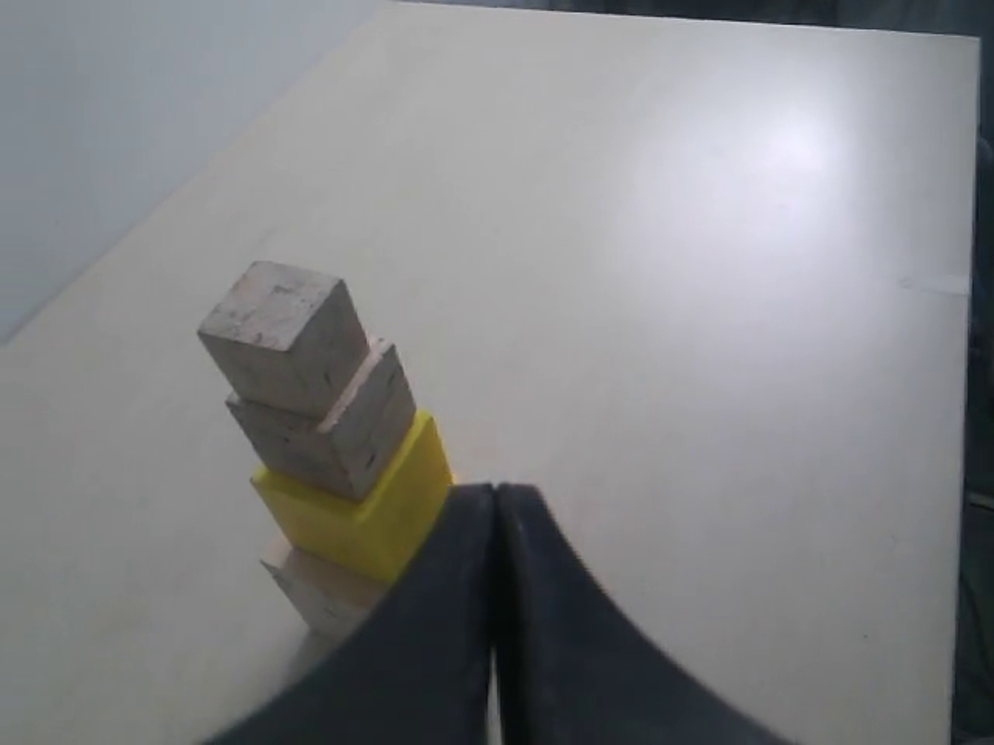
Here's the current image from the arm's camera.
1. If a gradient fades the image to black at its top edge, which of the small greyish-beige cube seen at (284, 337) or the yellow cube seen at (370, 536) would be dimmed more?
The small greyish-beige cube.
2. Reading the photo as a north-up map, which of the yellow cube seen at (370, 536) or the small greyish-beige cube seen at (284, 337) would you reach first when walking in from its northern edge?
The small greyish-beige cube.
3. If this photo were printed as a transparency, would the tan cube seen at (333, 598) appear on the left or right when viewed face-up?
Left.
